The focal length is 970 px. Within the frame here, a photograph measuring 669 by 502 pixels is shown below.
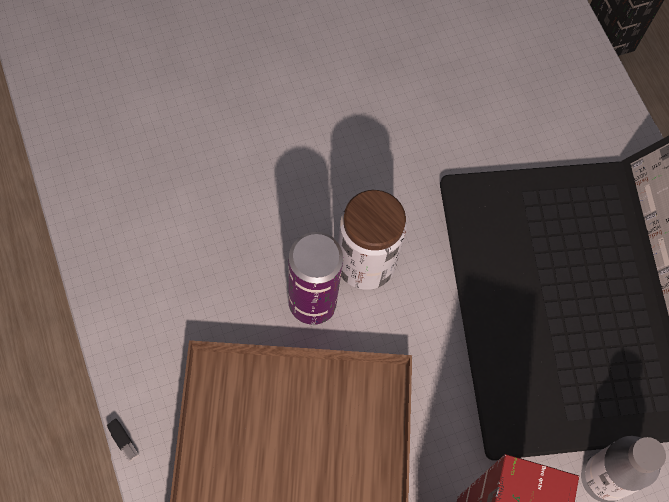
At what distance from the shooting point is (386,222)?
0.96 meters

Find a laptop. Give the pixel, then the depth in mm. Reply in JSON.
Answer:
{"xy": [628, 288], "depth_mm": 1062}

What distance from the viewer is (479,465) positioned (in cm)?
99.3

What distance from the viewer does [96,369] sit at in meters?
1.01

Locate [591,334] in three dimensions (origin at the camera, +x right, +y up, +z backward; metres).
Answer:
(0.276, -0.089, -1.040)

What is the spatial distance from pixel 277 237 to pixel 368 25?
11.99 inches

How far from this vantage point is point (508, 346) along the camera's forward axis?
103.1cm

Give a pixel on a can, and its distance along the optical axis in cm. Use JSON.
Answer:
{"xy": [314, 277], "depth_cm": 92.0}

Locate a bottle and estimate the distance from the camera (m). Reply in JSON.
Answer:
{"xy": [623, 468], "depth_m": 0.893}

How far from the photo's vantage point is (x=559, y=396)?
1.01 meters

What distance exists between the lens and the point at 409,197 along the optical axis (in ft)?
3.63

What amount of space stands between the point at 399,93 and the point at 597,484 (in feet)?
1.64

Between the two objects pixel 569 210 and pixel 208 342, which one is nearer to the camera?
pixel 208 342

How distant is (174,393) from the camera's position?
100.7 cm

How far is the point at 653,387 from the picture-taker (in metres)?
1.02

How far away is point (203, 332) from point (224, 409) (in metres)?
0.09

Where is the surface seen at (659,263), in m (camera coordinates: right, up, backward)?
(0.356, -0.014, -1.063)

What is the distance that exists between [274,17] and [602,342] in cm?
54.8

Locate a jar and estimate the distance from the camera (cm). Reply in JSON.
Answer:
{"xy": [371, 238], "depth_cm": 95.0}

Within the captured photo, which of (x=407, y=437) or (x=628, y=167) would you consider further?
(x=628, y=167)

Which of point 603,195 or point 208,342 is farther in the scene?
point 603,195
